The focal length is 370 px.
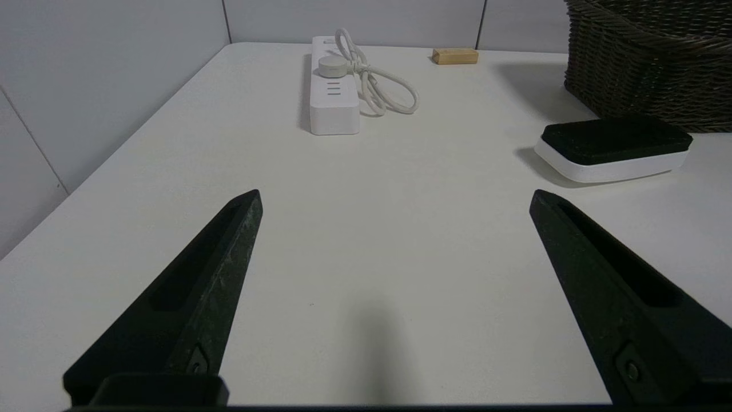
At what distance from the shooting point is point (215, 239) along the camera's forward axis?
0.094m

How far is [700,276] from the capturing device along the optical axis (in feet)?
0.830

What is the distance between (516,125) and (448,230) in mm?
186

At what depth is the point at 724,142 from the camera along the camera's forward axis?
1.239 ft

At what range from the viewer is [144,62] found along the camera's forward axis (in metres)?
0.398

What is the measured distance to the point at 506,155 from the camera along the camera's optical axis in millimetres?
356

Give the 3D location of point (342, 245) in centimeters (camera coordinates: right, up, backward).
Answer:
(-1.5, -3.1, -27.0)

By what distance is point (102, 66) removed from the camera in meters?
0.342

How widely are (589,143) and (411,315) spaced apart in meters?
0.219

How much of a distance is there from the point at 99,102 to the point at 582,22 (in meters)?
0.511

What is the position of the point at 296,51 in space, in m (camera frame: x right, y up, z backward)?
(-0.099, 0.227, -0.553)

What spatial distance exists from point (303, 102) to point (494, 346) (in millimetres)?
325

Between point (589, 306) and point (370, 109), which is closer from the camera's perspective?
point (589, 306)

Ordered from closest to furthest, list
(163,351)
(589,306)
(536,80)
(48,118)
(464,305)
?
1. (163,351)
2. (589,306)
3. (464,305)
4. (48,118)
5. (536,80)

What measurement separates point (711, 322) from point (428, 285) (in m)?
0.179

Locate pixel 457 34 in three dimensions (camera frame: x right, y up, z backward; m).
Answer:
(0.152, 0.268, -0.583)

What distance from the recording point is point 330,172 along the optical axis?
33.3 centimetres

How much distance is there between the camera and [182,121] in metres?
0.394

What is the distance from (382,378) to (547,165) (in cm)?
25.2

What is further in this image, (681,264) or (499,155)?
(499,155)

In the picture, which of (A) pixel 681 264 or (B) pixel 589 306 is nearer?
(B) pixel 589 306

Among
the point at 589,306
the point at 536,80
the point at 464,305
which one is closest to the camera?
the point at 589,306

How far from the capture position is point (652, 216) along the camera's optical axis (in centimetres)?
29.6
